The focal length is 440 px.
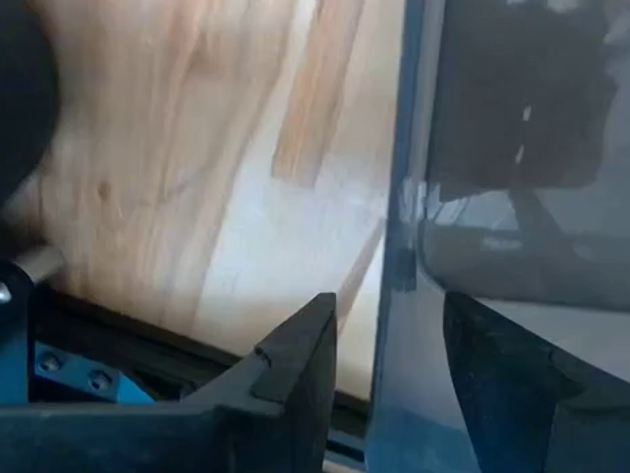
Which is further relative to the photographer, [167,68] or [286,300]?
[286,300]

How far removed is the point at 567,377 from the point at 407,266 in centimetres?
9.5

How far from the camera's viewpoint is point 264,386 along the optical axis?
0.06 meters

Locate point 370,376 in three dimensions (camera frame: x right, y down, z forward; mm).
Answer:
(24, 59, 184)

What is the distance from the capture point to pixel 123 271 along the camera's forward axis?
0.628 ft

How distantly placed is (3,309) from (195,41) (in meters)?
0.12

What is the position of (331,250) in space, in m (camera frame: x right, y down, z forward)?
(0.007, 0.005, 0.167)

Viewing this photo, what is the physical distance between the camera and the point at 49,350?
0.601ft

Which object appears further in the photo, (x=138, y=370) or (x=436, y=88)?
(x=138, y=370)

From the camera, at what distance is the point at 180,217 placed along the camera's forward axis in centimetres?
17.4

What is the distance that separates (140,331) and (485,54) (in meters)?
0.17

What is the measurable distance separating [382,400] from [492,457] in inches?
4.40

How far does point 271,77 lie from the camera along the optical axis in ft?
0.47

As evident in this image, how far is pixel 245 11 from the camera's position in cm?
13.6

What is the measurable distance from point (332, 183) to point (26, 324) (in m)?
0.13

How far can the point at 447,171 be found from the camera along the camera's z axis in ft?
0.45

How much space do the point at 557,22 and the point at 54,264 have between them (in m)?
0.20

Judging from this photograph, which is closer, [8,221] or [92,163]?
[92,163]

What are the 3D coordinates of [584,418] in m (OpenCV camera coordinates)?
(0.033, 0.022, 0.050)

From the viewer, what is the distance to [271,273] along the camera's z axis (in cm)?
17.8

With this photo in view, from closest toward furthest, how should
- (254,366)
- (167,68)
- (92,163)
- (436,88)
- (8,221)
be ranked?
(254,366) → (436,88) → (167,68) → (92,163) → (8,221)

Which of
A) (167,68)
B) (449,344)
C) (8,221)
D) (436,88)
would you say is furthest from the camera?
(8,221)

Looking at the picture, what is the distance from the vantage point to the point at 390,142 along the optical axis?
144mm
